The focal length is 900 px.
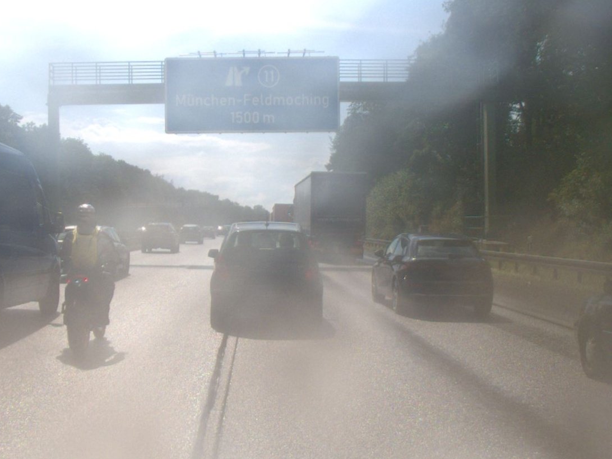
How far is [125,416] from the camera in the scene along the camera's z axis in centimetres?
732

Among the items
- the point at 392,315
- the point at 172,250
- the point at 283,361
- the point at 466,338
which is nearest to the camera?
the point at 283,361

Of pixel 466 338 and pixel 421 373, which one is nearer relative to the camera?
pixel 421 373

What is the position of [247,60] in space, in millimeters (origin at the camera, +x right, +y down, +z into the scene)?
(-2674, -7399, 41400)

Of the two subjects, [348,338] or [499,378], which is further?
[348,338]

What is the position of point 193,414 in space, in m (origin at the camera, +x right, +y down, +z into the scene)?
(-0.92, 1.43, 7.35)

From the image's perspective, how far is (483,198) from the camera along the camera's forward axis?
43.2 metres

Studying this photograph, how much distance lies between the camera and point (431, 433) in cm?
693

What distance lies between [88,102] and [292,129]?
944 cm

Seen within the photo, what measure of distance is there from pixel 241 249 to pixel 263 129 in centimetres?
2830

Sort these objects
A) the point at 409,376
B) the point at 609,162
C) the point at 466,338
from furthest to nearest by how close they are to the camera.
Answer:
the point at 609,162 > the point at 466,338 > the point at 409,376

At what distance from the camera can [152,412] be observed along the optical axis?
7.42 m

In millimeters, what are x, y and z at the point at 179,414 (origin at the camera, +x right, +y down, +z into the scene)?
(-1036, 1446, 7392)

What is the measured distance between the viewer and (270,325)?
46.1 feet

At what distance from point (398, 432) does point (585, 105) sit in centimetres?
4636

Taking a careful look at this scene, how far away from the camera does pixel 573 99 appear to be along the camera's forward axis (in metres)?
48.8

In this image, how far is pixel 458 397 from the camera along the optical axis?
27.3 ft

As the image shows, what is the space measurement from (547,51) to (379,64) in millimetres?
9250

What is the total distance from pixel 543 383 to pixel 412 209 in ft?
203

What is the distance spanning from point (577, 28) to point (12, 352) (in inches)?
1397

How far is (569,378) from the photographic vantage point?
31.2ft

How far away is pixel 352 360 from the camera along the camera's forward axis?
10.6 metres
